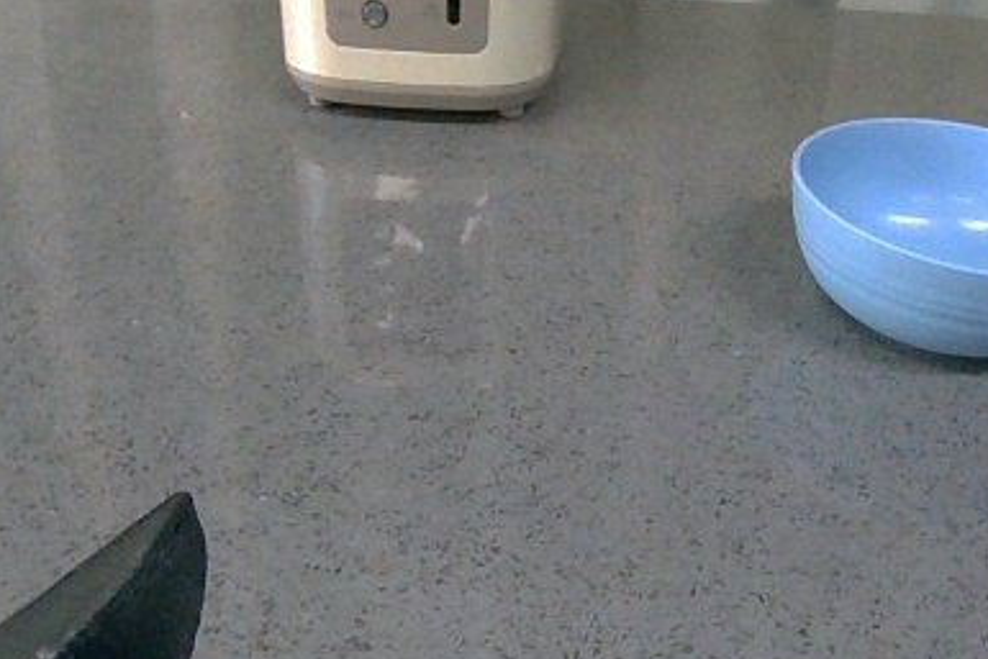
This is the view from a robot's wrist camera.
Robot, how far forward along the gripper's axis is the blue bowl at (968, 239) from your fingertips?
(a) 32 cm
(b) 149 cm
(c) 69 cm
(d) 322 cm
(a) 32 cm
How far should the hand move laterally to line up with the blue bowl at (968, 239)?
(a) 18 cm to the right
(b) 18 cm to the left
(a) 18 cm to the right
